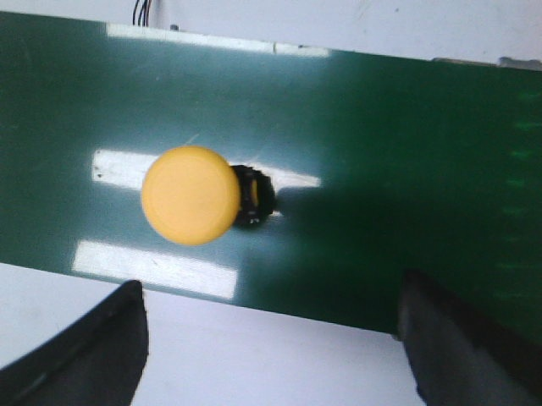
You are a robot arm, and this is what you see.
- Please tell me the depth of the spot at (334, 389) as seen from the camera. I need it in inches.
= 11.5
- how far away is the yellow button near (190, 195) from the camera in this shot
I need it in inches.
= 5.3
- Can you measure the spot at (334, 389) to the yellow button near (190, 195) in inches?
= 8.6
- What distance is there between the spot at (495, 128) and the spot at (429, 386) in inches?
= 6.4
- Say whether the spot at (243, 379) is located less than 8 inches from the camera that shot this. (Y/N)
= N
- Checking: how far is the spot at (258, 36) from my camera right now in inches?
= 11.6
- Can you measure the spot at (439, 165) to the spot at (243, 379) in inches?
= 7.8
- In this picture, how far from the camera is the spot at (495, 128) in inches?
= 8.5
